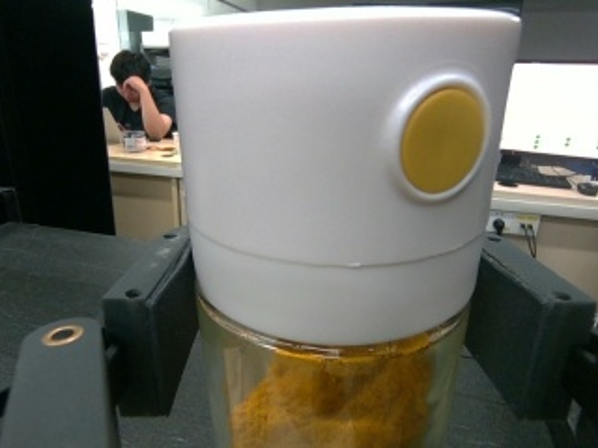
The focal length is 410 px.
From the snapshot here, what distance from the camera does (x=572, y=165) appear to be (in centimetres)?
167.4

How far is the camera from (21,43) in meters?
1.142

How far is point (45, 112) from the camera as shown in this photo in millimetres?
1202

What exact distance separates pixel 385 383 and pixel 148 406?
0.138ft

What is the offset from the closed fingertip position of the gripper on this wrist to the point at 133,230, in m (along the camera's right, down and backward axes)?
(-0.684, 0.020, -1.532)

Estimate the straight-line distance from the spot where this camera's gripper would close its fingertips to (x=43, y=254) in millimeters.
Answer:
277

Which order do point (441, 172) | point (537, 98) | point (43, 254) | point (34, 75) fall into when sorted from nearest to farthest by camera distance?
point (441, 172)
point (43, 254)
point (34, 75)
point (537, 98)

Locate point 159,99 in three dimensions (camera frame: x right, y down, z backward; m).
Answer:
(-0.753, -0.672, -2.170)

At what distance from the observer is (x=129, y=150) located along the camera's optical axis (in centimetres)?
171.1

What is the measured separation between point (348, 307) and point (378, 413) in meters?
0.022

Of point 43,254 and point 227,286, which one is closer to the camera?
point 227,286

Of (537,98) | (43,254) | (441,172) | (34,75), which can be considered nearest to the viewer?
(441,172)

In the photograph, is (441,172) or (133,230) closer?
(441,172)

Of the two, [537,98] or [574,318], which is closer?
[574,318]

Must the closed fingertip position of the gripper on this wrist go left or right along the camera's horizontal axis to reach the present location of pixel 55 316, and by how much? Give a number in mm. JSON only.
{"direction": "left", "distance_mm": 147}

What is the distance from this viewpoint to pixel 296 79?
5.1cm

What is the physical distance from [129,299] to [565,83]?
194.1cm

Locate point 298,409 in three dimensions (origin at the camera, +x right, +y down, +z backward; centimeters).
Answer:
(0.0, 3.2, -7.0)

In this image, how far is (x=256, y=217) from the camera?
60 mm

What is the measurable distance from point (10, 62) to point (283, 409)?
1464mm

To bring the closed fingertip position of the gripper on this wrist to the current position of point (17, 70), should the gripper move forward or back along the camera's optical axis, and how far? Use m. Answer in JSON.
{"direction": "forward", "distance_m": 1.051}

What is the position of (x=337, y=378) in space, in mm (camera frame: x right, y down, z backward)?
(6, 25, -67)

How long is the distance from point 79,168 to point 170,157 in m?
0.420

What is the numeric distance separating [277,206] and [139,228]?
67.02 inches

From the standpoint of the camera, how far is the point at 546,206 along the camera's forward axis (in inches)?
51.79

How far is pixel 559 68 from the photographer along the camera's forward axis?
5.200 feet

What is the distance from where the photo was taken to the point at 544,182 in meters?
1.479
